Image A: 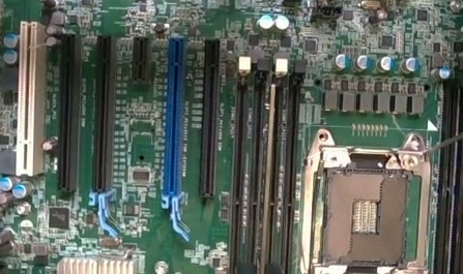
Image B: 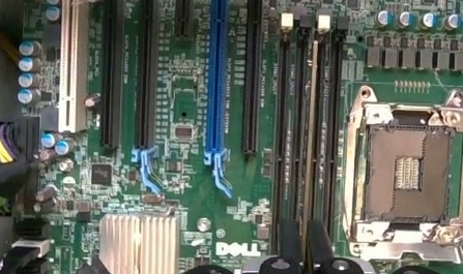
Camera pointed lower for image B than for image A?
Yes
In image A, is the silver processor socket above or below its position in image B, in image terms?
Below
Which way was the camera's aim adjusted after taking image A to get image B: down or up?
Down
